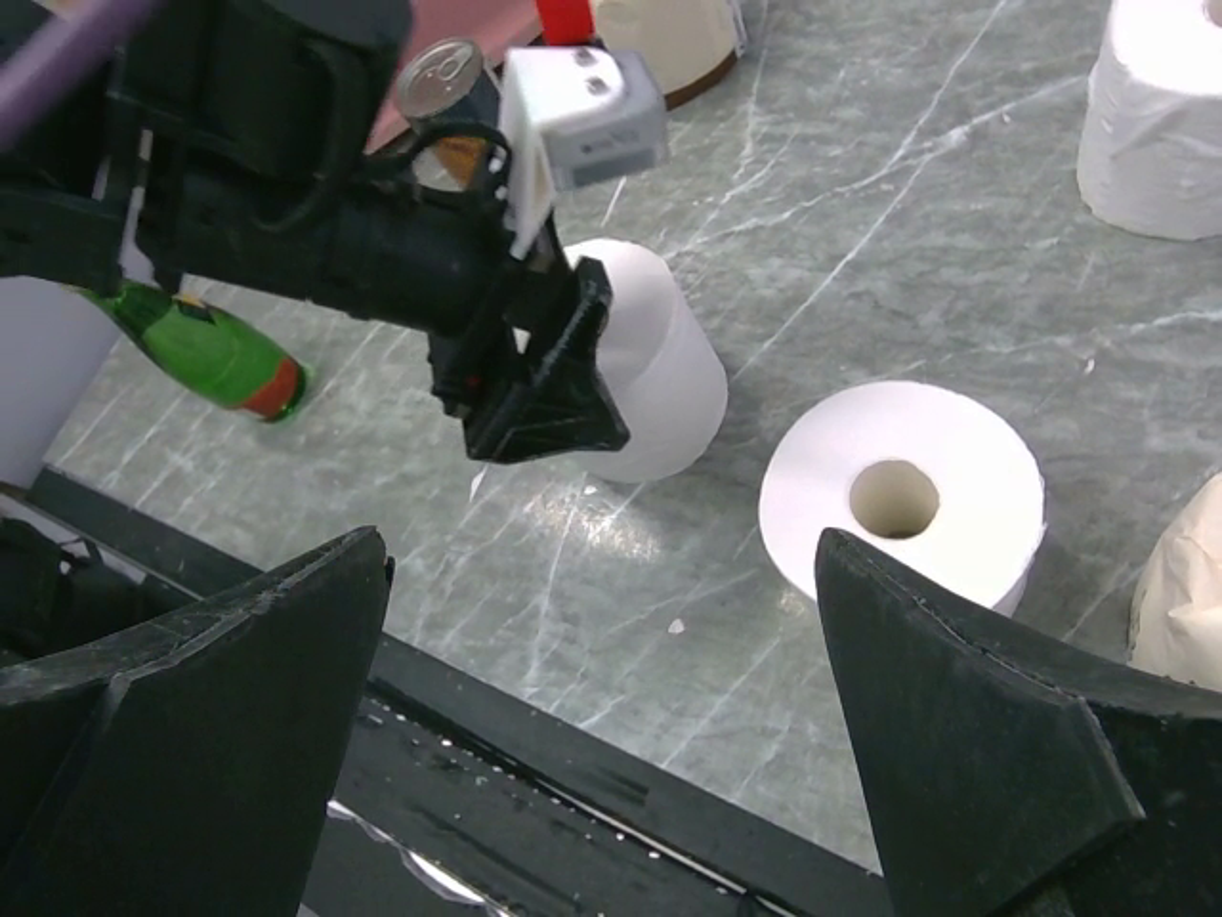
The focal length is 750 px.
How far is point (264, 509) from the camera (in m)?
0.586
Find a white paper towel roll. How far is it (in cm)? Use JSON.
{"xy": [663, 373], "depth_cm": 38.9}
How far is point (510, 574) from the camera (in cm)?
48.0
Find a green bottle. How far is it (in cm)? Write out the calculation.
Location: (201, 344)
Edges: (172, 375), (210, 307)
Apparent size = √((210 - 172)² + (375 - 307)²) = 78 px
Actual size ≈ 5.7 cm
Depth = focal length · actual size / apparent size = 750 · 5.7 / 78 = 54.8 cm
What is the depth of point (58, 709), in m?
0.064
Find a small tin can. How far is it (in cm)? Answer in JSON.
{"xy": [443, 86], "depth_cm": 53.3}
